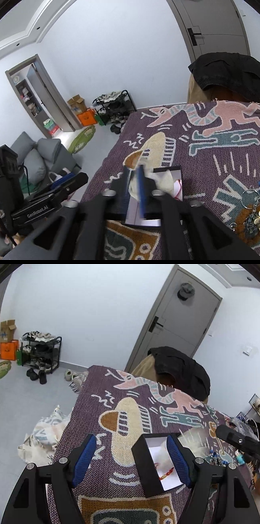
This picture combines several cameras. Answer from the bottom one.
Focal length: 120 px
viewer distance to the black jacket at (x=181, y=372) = 0.700 meters
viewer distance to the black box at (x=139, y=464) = 0.204 meters
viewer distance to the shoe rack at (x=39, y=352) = 1.270 meters
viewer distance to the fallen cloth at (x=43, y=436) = 0.321 meters
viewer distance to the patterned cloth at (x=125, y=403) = 0.362 meters
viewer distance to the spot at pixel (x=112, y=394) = 0.375 meters
